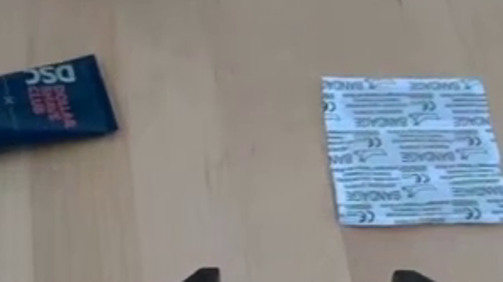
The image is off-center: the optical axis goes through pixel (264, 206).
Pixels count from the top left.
**Question:** Please provide the camera-relative position of the silvery square blister packet as an (x, y, z) triple in centimetres, using the convention x right, y down, z forward.
**Answer:** [8.1, -2.7, 28.1]

